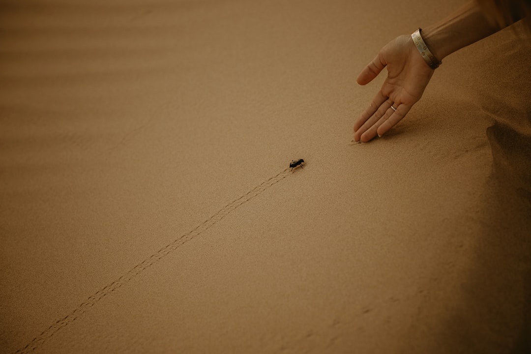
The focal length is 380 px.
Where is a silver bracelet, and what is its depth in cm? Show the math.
Pixel: (425, 50)
Edge pixels: (413, 32), (436, 68)
Size in the image = sqrt((436 - 413)**2 + (68 - 32)**2) = 43 px
Actual size ~ 5.9 cm
Depth = focal length * actual size / size in the image = 380 * 5.9 / 43 = 52.1 cm
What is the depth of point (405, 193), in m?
0.530
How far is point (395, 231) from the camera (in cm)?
49.9
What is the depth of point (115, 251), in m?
0.622
